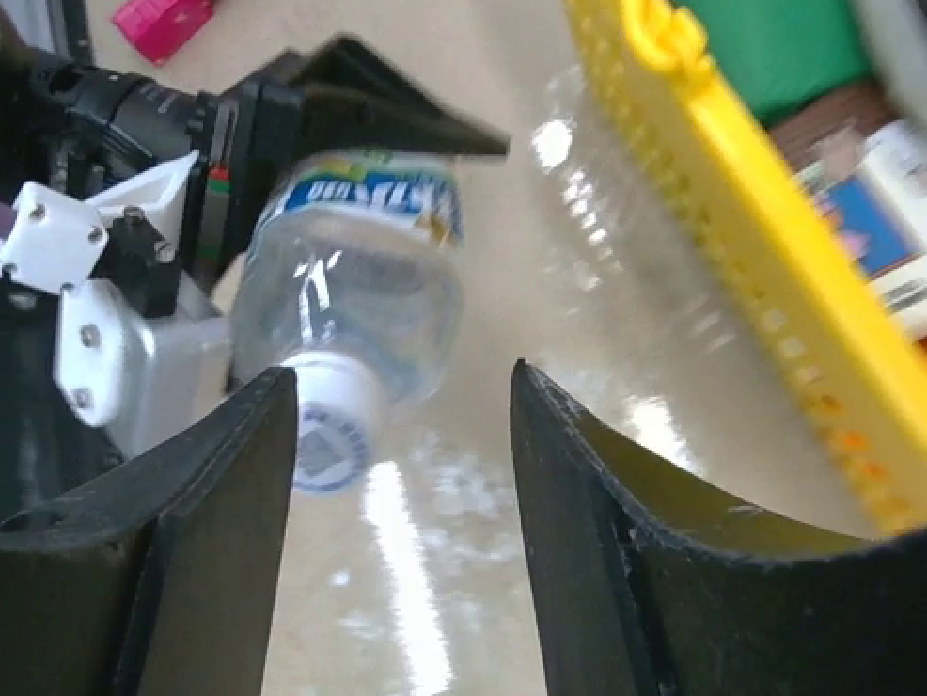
width of the bottle at (348, 300) in scene ... 6.2 centimetres
distance between the bottle at (348, 300) and the white cap at (341, 392) ... 3.2 centimetres
